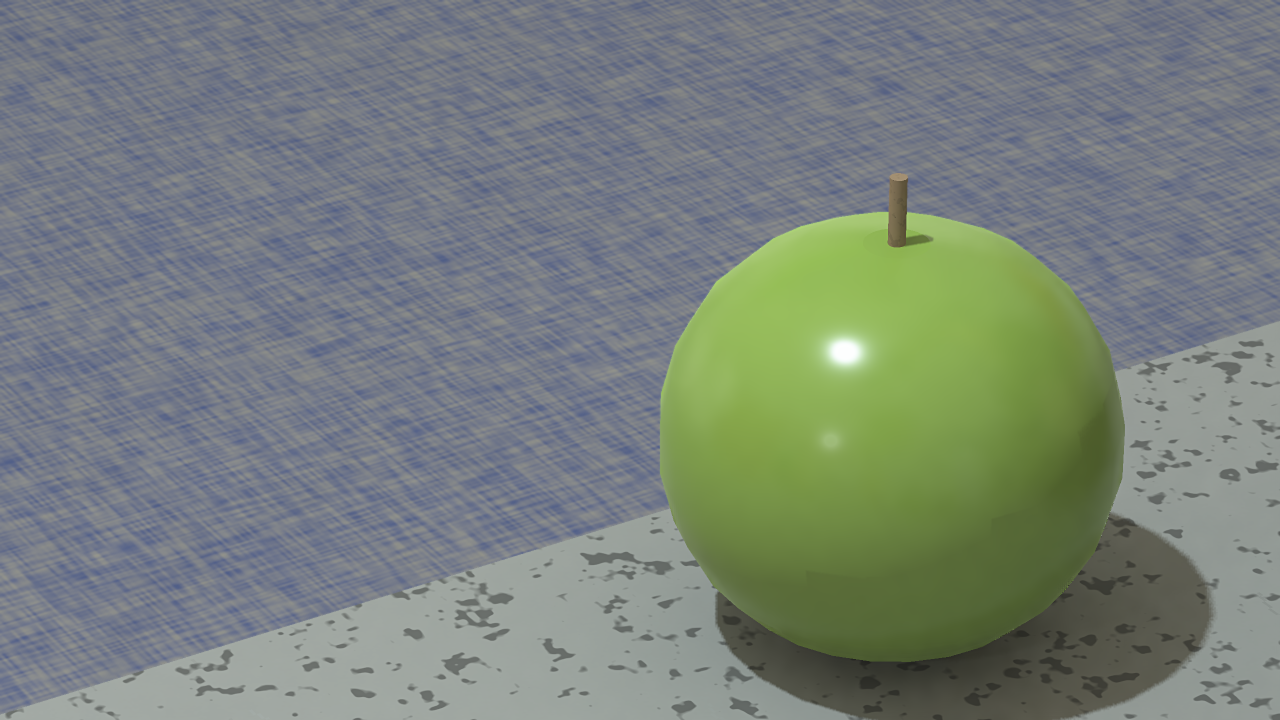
Of the point at column 400, row 463 and the point at column 893, row 434, the more distant from the viewpoint is the point at column 400, row 463.
Of the point at column 630, row 110 and the point at column 677, row 498, the more distant from the viewpoint is the point at column 630, row 110.
Of the point at column 971, row 216 and the point at column 909, row 430, the more distant from the viewpoint is the point at column 971, row 216.
The image puts the point at column 89, row 553 at a depth of 2.21m.
The Euclidean distance from the point at column 89, row 553 to the point at column 677, row 498 measures 1.51m.
